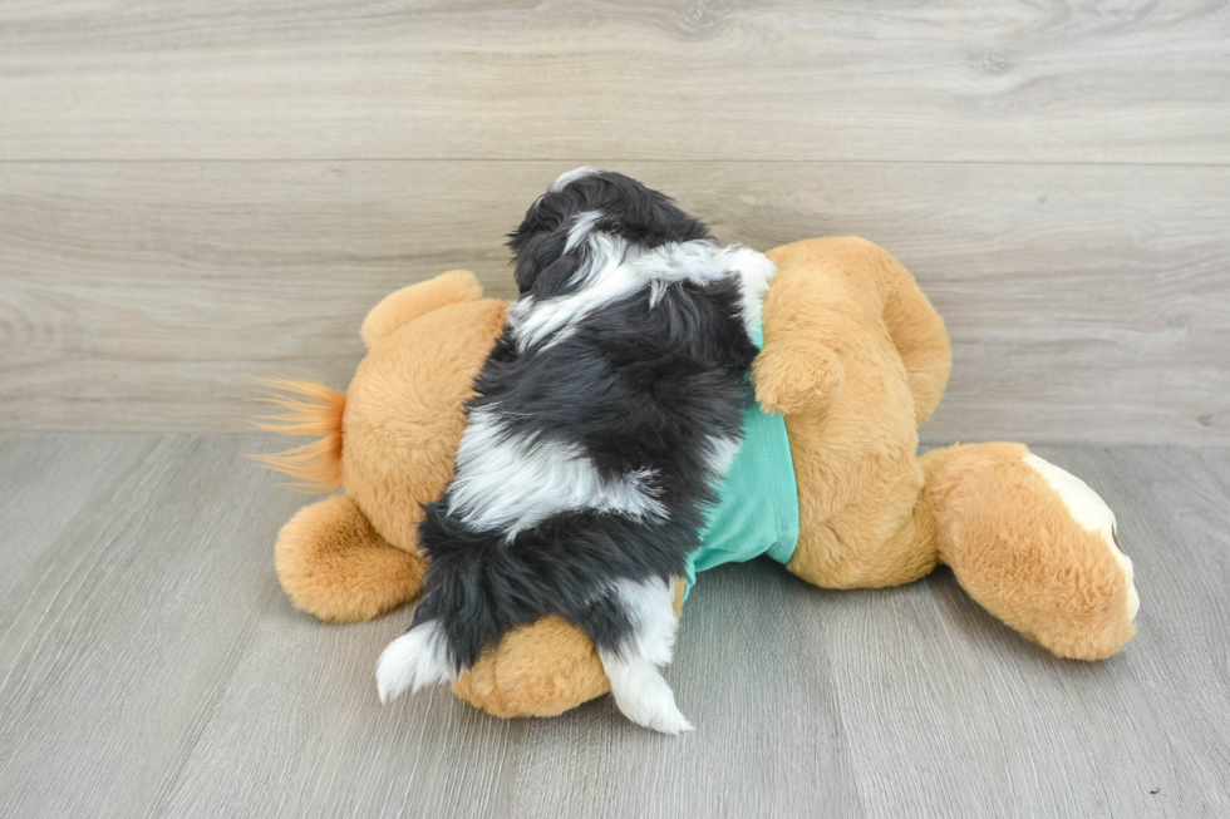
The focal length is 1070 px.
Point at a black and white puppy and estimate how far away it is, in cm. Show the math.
Location: (593, 439)
Opposite edges: (472, 665), (668, 198)
Size in pixels = √((668 - 472)² + (665 - 198)²) = 506 px
True size ≈ 24.9 cm
Distance from the camera = focal length × true size / size in pixels = 1070 × 24.9 / 506 = 52.7 cm
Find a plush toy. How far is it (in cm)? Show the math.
Location: (840, 470)
Opposite edges: (262, 458), (1097, 496)
Size in pixels = √((1097 - 262)² + (496 - 458)²) = 836 px
True size ≈ 46.9 cm
Distance from the camera = focal length × true size / size in pixels = 1070 × 46.9 / 836 = 60.0 cm
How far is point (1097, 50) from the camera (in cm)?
66.1
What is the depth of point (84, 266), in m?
0.773
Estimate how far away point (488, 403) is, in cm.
55.2
